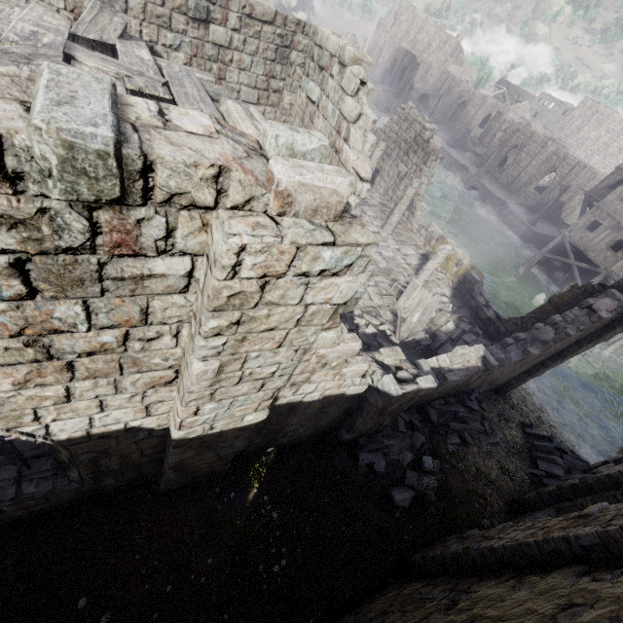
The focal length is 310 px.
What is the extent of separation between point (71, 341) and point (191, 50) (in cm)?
999

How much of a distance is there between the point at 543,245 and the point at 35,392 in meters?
44.9

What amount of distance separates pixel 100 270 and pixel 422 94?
246ft

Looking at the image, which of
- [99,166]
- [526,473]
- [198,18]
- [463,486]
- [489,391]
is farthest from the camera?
[489,391]

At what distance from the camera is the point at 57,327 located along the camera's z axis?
95.3 inches

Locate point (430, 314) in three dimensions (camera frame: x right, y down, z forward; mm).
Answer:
(4950, 141, 12930)

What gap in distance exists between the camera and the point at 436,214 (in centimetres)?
3266

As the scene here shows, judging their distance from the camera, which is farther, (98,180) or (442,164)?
(442,164)

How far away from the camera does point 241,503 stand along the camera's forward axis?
288 inches

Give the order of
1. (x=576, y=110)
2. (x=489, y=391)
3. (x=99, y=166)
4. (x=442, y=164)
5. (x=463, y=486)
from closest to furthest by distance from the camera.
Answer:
(x=99, y=166) < (x=463, y=486) < (x=489, y=391) < (x=442, y=164) < (x=576, y=110)

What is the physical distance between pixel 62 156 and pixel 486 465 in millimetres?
13071

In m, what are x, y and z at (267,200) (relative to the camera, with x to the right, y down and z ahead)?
(-0.31, -0.78, 2.18)

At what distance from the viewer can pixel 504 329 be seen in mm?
14398

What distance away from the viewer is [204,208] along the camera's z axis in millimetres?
2059

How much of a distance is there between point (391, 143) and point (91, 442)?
21.8m

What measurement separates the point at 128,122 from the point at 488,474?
12844 mm

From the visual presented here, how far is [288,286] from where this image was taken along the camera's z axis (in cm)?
255

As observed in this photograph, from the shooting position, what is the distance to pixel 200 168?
6.05 ft

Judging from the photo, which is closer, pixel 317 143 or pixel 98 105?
pixel 98 105

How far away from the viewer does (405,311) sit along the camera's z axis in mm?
13008

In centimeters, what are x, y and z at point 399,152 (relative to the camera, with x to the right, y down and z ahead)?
(551, -996, 1950)

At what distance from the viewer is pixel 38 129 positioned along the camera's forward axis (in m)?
1.43

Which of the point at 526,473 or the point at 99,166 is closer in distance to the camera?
the point at 99,166
